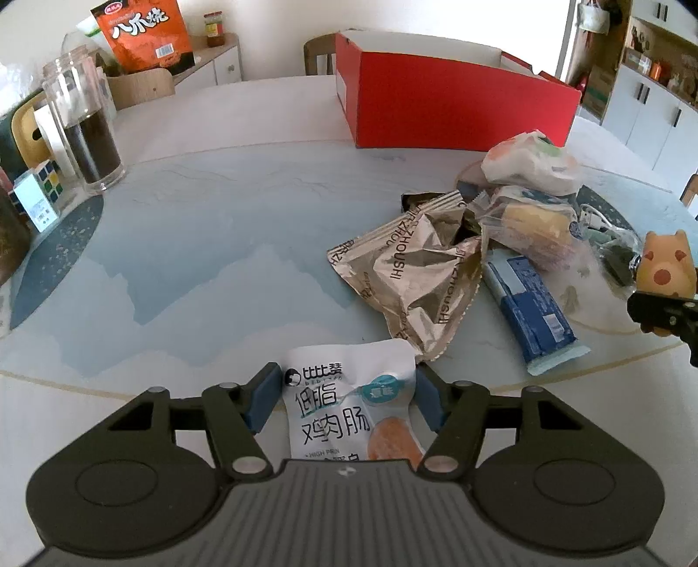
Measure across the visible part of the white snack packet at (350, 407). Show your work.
Real size ≈ 5.4 cm
Edges: (287, 413), (409, 403)
Size in pixels = √((409 − 287)² + (413 − 403)²) = 122 px
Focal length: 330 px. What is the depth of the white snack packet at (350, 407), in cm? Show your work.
Distance = focal length × real size ÷ size in pixels = 330 × 5.4 ÷ 122 = 14.6 cm
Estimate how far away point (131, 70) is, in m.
0.485
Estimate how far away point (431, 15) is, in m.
0.825
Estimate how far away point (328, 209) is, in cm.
25.6
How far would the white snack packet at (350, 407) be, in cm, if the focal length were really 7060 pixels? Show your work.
Distance = focal length × real size ÷ size in pixels = 7060 × 5.4 ÷ 122 = 312.5 cm
